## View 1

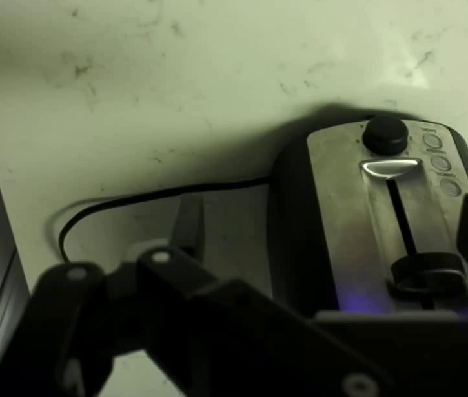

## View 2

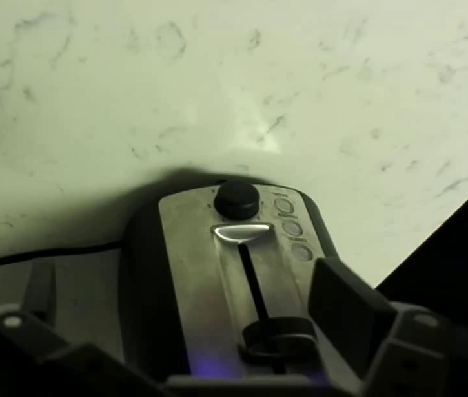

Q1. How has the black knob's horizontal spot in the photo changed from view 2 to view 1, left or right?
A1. Right.

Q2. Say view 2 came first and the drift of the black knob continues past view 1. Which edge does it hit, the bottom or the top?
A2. The top.

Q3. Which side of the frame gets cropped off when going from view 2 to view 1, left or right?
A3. Right.

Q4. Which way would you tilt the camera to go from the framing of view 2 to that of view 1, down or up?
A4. Down.

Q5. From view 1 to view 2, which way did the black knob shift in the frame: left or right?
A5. Left.

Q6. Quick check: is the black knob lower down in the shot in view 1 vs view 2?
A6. No.

